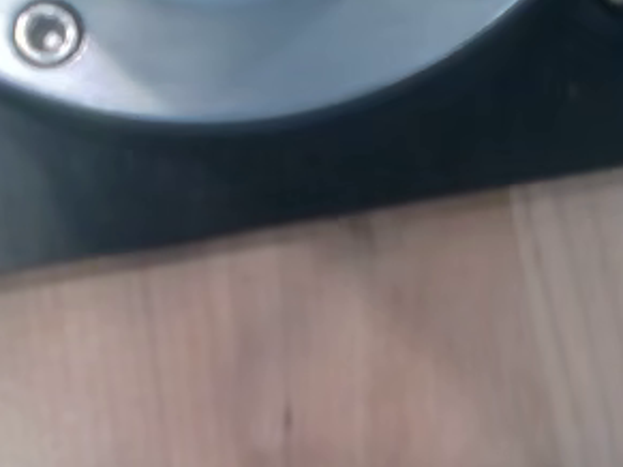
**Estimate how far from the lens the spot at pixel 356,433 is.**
17.8 cm

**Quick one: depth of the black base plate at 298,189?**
16.5 cm

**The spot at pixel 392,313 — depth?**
18.0 cm

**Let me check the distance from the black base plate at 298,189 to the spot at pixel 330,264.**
1.9 cm

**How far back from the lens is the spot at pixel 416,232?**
18.1 cm

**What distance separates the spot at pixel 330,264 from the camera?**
18.0 cm

